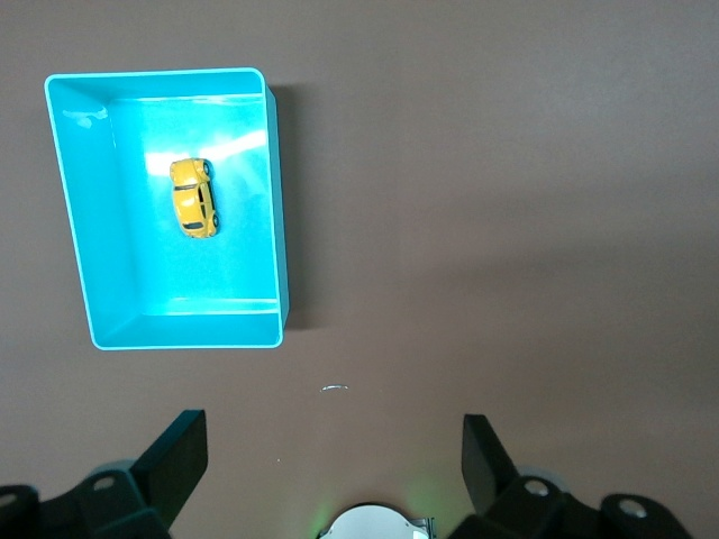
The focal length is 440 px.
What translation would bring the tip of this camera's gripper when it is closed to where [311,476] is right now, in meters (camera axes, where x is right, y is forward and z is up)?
(-0.073, 0.539, -0.266)

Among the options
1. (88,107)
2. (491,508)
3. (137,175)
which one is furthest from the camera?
(137,175)

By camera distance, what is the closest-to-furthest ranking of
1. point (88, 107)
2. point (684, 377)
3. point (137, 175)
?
1. point (88, 107)
2. point (137, 175)
3. point (684, 377)

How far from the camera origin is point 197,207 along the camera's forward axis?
0.56 metres

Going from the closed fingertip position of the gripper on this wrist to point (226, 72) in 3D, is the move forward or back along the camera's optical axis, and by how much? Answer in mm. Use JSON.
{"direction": "forward", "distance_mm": 306}

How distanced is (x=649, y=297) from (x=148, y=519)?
2.311 ft

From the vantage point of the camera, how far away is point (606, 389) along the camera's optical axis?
659 millimetres

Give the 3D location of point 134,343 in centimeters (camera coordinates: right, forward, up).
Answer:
(-29.4, 55.6, -8.8)

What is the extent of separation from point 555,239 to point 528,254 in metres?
0.04

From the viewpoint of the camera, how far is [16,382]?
26.24 inches

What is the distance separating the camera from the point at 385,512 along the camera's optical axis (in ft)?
2.31

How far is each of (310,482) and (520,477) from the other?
67.2cm

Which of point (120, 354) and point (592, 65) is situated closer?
point (592, 65)

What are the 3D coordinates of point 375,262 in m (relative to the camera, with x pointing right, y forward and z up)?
(0.018, 0.614, 0.017)

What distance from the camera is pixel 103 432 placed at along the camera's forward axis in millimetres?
688

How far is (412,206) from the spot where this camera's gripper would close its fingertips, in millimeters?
464

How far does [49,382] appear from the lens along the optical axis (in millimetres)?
666

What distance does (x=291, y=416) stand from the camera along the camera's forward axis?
676 mm

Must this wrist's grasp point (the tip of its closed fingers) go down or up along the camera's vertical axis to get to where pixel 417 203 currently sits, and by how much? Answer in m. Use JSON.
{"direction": "up", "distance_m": 0.158}

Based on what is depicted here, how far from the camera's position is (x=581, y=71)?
55.0cm

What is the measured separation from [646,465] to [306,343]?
57.8 cm

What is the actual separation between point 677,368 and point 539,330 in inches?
8.80

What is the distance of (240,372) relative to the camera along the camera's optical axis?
659mm

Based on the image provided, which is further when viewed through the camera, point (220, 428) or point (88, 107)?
point (220, 428)

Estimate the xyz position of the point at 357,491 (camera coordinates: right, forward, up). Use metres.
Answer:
(-0.009, 0.710, -0.356)

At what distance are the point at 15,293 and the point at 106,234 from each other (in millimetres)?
206
